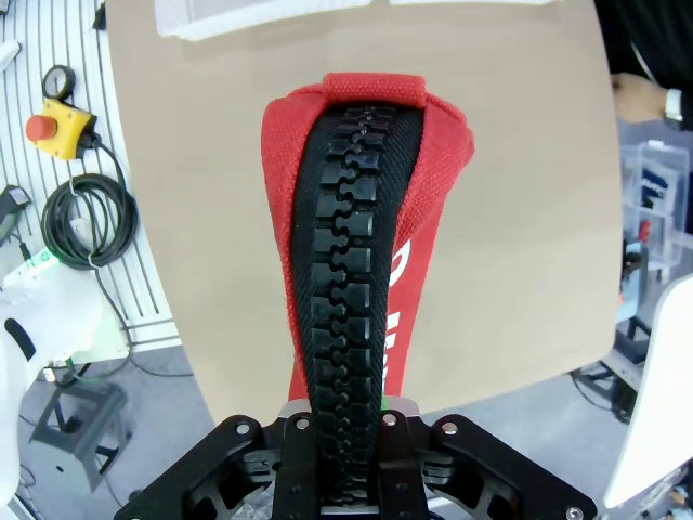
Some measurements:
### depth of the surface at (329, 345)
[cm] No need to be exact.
About 8 centimetres

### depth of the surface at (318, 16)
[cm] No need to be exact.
About 35 centimetres

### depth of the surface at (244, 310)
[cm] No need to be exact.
About 44 centimetres

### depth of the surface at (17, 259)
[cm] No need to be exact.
About 51 centimetres

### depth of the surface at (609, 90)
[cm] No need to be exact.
About 39 centimetres

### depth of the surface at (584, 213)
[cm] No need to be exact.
About 44 centimetres

